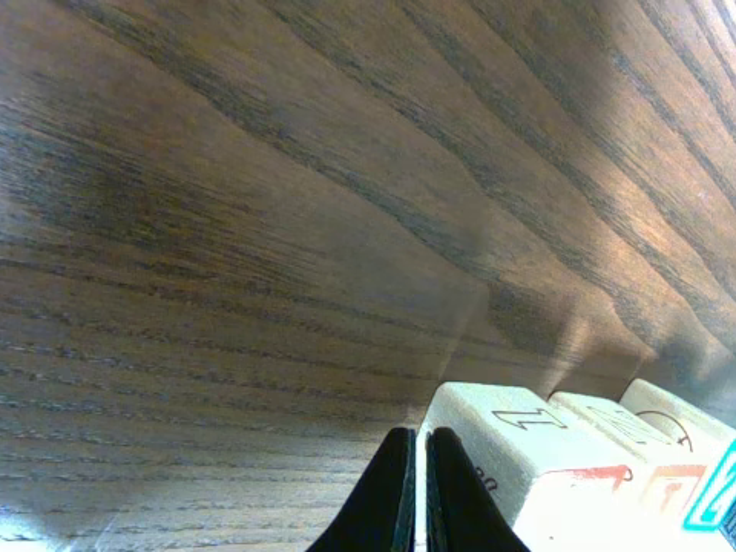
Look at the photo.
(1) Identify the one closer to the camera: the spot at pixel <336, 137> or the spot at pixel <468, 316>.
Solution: the spot at pixel <336, 137>
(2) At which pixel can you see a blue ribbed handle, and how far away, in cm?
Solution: I don't see the blue ribbed handle anywhere in the frame.
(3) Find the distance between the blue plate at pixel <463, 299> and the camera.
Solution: I can't find the blue plate in this picture.
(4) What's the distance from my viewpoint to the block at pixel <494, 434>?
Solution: 9.3 cm
